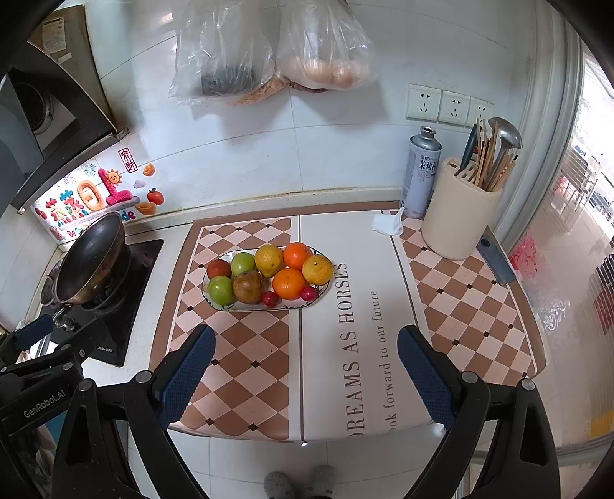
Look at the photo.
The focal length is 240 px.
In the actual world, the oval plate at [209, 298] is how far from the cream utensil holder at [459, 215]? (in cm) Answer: Best guess: 54.2cm.
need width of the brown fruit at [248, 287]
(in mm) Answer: It's about 57mm across.
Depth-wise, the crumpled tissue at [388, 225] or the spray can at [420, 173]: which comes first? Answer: The closer one is the spray can.
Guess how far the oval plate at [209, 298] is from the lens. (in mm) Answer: About 461mm from the camera.
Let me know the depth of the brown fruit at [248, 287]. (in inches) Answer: Around 16.8in.
